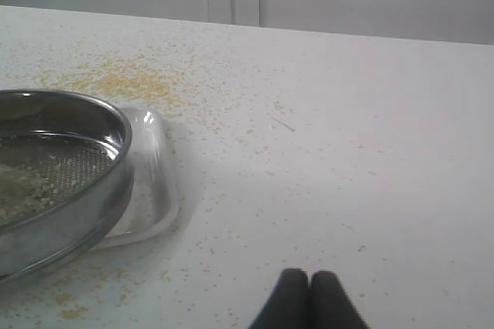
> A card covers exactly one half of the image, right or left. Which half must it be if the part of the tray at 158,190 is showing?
right
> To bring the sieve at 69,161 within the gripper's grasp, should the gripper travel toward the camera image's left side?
yes
